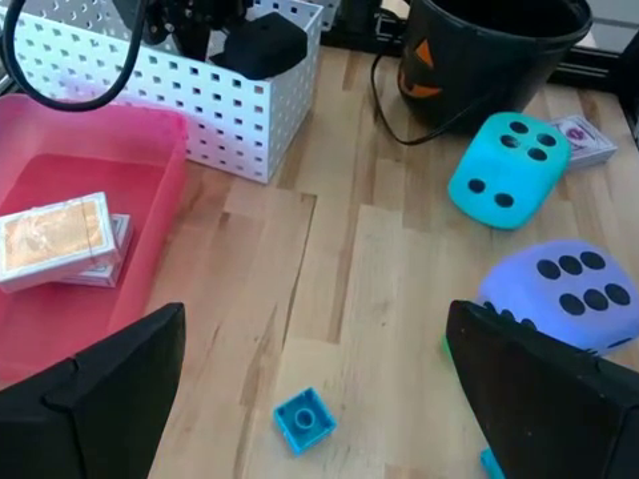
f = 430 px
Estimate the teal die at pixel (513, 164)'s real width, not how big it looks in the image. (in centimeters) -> Approximately 8.0 cm.
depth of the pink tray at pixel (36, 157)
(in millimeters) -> That's 450 mm.
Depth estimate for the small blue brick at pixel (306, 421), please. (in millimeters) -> Close to 300 mm.
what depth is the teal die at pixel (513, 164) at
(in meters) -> It's 0.374 m away.
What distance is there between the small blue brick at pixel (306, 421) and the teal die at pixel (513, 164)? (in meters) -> I'd say 0.277 m.
